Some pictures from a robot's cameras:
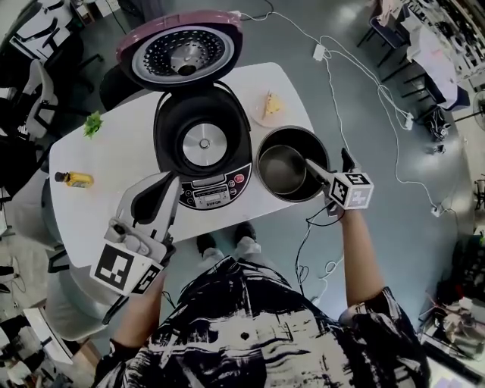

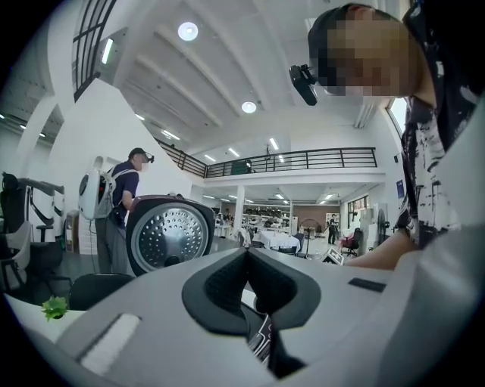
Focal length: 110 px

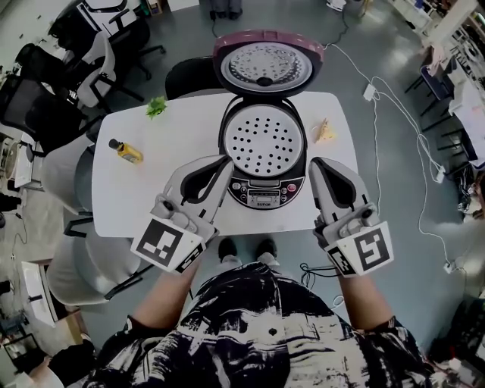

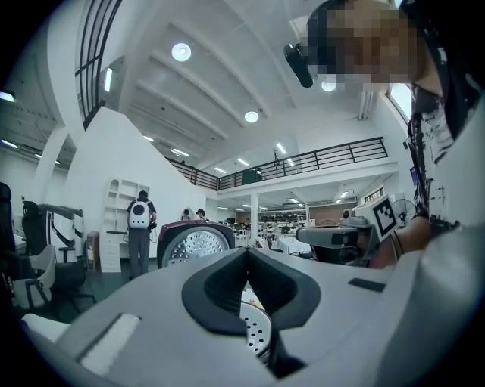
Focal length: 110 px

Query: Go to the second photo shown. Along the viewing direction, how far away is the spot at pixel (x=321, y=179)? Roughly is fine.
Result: 3.4 meters.
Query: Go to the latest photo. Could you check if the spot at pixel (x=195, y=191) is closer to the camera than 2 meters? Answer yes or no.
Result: No.
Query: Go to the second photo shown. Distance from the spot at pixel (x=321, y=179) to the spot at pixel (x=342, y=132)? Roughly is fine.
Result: 2.4 meters.
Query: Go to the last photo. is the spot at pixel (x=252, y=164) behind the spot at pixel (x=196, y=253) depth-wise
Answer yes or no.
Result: Yes.
